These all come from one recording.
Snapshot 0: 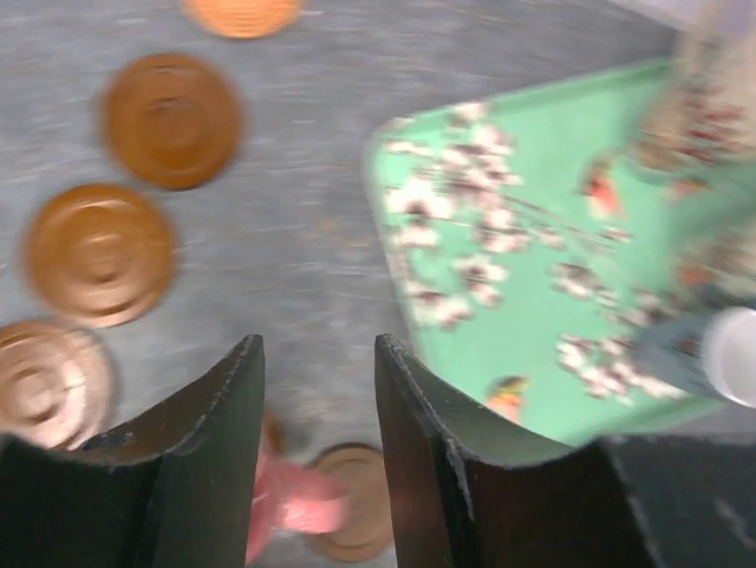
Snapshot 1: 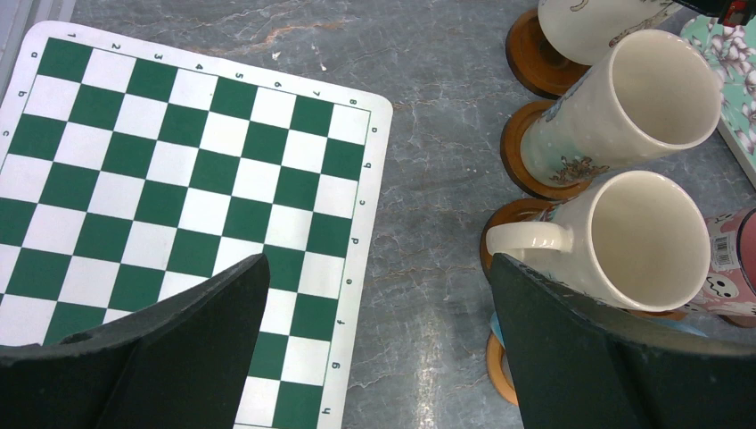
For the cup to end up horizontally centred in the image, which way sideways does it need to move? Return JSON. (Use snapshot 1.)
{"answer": "left"}
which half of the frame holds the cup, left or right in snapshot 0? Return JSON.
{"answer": "right"}
